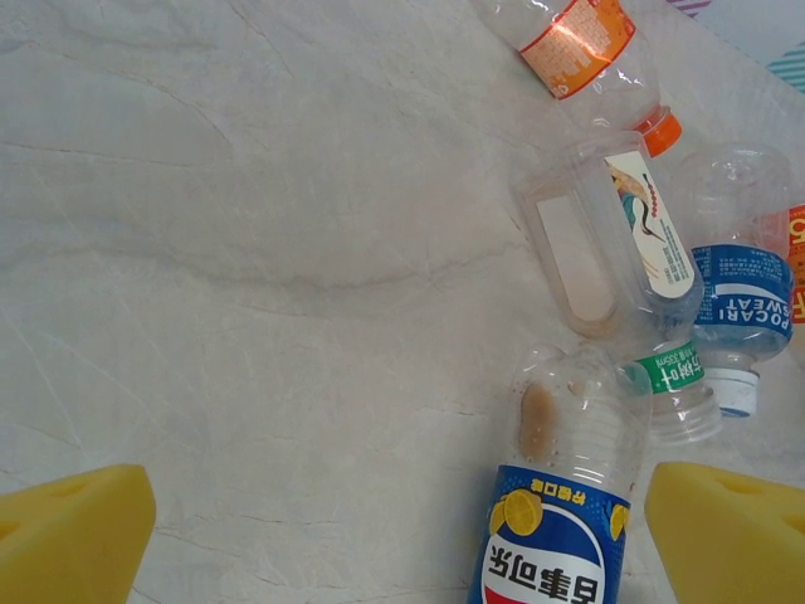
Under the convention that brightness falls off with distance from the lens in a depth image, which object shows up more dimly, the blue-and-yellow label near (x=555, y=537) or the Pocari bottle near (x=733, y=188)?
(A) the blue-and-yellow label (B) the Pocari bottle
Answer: (B)
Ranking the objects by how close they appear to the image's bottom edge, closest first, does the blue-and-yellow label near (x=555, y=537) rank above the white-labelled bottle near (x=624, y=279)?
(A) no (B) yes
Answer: (B)
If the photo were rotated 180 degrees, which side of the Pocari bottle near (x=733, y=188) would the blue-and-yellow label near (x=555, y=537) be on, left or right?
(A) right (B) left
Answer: (A)
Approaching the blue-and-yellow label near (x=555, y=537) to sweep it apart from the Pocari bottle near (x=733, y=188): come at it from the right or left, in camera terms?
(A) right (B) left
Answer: (A)
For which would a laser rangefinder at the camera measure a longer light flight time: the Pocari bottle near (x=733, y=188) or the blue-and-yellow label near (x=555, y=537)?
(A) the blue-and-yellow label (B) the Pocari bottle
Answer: (B)
